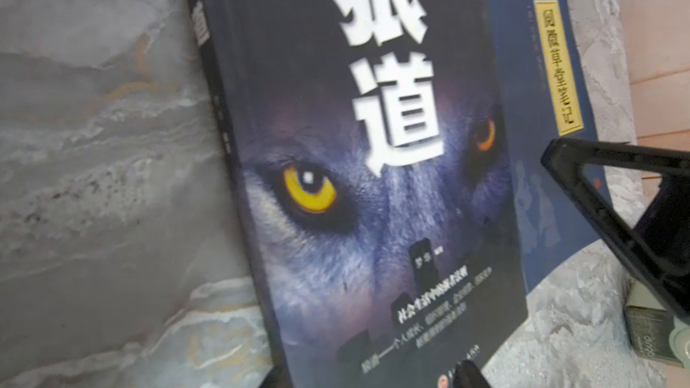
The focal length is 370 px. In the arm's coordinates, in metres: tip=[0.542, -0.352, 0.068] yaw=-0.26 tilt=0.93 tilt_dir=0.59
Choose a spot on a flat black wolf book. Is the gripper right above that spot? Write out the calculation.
Flat black wolf book: at (368, 176)
Spot straight below the gripper: (308, 352)
Error right in the picture ≈ 0.022 m
Error up in the picture ≈ 0.054 m
Picture right, in the arm's axes = (cos(yaw), sin(yaw)) = (cos(-0.26), sin(-0.26)) = (0.966, -0.257)
Picture up, in the arm's axes = (-sin(yaw), cos(yaw)) = (0.257, 0.966)
Move = error right × picture right + error up × picture up = 0.022 × (0.966, -0.257) + 0.054 × (0.257, 0.966) = (0.035, 0.047) m
New position = tip + move = (0.542, -0.352) + (0.035, 0.047) = (0.577, -0.305) m
Distance to move = √(0.035² + 0.047²) = 0.059 m
Lined up (within 0.02 m)? 0.059 ≥ 0.02, so no
